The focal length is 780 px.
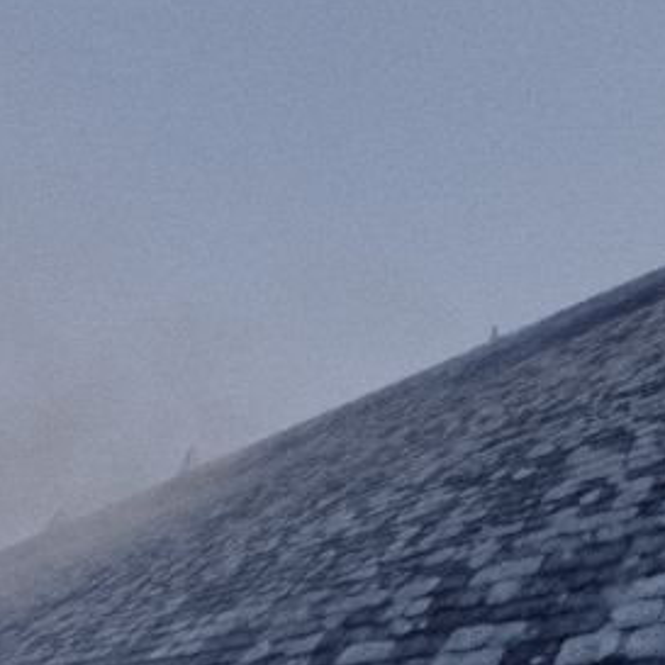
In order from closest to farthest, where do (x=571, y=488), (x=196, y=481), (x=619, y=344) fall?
(x=571, y=488)
(x=619, y=344)
(x=196, y=481)

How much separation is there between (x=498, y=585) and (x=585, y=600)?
3.07 ft

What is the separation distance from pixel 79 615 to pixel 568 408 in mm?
8388

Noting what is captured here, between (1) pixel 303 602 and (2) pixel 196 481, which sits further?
(2) pixel 196 481

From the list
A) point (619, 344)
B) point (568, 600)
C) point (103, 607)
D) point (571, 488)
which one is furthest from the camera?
point (103, 607)

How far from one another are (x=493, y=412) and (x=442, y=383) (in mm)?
3943

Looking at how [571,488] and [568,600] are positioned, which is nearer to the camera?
[568,600]

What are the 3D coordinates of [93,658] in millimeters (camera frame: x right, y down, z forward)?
(-2724, 3915, 9754)

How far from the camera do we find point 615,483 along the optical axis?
5609 mm

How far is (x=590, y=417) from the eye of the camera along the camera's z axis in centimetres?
713

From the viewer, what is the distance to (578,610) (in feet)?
14.5

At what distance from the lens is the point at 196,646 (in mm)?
7989

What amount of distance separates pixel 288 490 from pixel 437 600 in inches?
256

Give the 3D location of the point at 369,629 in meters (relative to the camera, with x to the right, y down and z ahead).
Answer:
(0.30, 2.32, 5.95)

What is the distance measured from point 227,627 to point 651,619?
200 inches

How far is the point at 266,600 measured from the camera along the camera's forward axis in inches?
314

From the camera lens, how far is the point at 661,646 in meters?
3.66

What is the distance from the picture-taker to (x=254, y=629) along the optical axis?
744 centimetres

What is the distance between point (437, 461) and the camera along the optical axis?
8.75 metres

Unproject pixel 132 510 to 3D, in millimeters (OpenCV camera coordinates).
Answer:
(-4869, 4658, 21159)

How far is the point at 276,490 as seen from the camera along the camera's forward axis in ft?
41.4

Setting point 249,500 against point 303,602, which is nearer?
point 303,602

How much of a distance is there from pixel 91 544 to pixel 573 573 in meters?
17.3
